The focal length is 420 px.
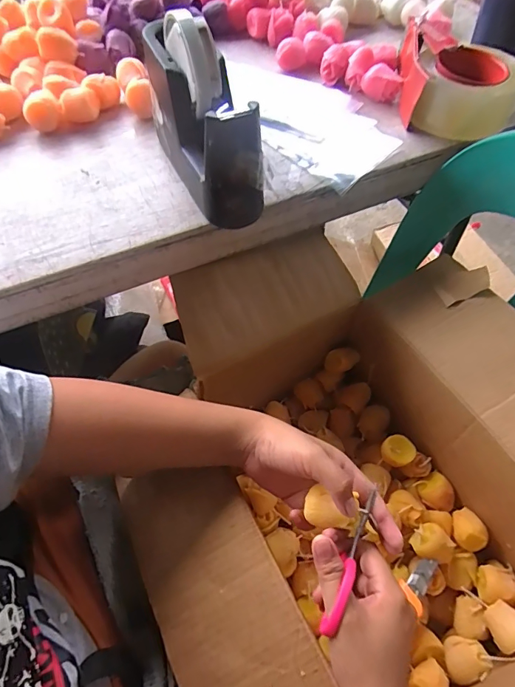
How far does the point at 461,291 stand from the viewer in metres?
0.488

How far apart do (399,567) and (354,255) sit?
2.759ft

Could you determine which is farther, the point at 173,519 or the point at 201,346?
the point at 201,346

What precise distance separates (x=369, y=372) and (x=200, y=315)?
24.6 cm

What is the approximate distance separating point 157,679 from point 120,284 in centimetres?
35.7

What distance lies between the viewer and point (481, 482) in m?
0.456

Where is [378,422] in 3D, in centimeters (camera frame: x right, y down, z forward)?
(15.9, 10.4, 54.5)

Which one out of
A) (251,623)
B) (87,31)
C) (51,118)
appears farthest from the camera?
(87,31)

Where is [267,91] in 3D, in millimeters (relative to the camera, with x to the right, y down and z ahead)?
(12, -299, 508)

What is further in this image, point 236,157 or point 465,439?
point 465,439

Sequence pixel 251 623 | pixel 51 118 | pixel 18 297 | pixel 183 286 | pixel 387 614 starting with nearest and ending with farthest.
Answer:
pixel 387 614 < pixel 251 623 < pixel 18 297 < pixel 183 286 < pixel 51 118

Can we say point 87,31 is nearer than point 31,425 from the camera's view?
No

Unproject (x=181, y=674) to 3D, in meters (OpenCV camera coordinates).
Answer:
(-0.062, 0.268, 0.334)

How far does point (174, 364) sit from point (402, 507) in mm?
320

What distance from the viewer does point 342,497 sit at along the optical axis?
1.037ft

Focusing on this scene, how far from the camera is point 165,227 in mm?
406

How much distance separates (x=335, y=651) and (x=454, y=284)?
39.5 cm

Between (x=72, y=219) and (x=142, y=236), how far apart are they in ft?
0.228

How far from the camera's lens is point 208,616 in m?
0.343

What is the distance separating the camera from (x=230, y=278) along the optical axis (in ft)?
1.478

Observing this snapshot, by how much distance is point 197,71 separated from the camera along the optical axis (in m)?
0.361

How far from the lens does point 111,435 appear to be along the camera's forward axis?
1.100 ft

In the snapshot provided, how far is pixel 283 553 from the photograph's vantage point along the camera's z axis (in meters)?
0.467
